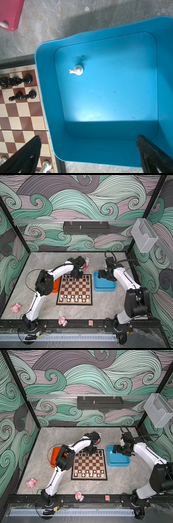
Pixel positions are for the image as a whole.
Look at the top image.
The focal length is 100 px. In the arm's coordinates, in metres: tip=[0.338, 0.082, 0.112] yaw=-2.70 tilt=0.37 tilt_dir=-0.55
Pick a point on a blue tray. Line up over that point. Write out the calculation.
Blue tray: at (167, 75)
Where the gripper would land: (98, 103)
Offset right in the picture ~ 0.099 m
Offset up in the picture ~ 0.056 m
Picture right, in the arm's axes = (cos(yaw), sin(yaw)) = (cos(-2.70), sin(-2.70)) = (-0.904, -0.427)
Picture up, in the arm's axes = (-sin(yaw), cos(yaw)) = (0.427, -0.904)
Move = offset right * picture right + offset up * picture up = 0.099 * (-0.904, -0.427) + 0.056 * (0.427, -0.904) = (-0.066, -0.093) m
New position = tip + move = (0.338, 0.082) + (-0.066, -0.093) = (0.272, -0.011) m
Distance to move = sqrt((-0.066)**2 + (-0.093)**2) = 0.114 m
Already lined up (within 0.02 m)? 0.114 >= 0.02, so no
